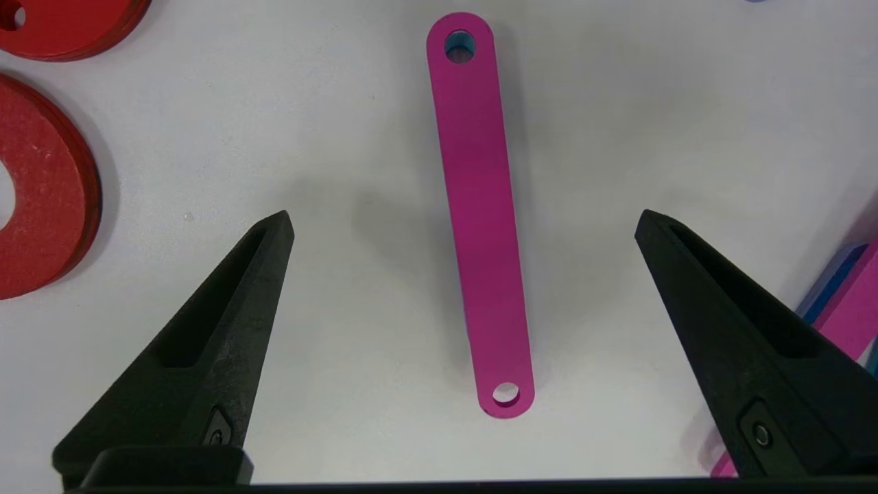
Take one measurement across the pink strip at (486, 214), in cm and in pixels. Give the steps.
Real span ~ 2.0 cm
Edges: (450, 219), (514, 211)
Span in the image = sqrt((514 - 450)**2 + (219 - 211)**2) = 64 px
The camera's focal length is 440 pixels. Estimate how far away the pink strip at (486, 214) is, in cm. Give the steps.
Depth = focal length * real span / span in the image = 440 * 2.0 / 64 = 13.8 cm
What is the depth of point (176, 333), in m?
0.080
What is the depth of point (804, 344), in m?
0.077
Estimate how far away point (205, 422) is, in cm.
7.2
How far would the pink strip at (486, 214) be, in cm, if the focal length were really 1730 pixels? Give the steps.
Depth = focal length * real span / span in the image = 1730 * 2.0 / 64 = 54.1 cm
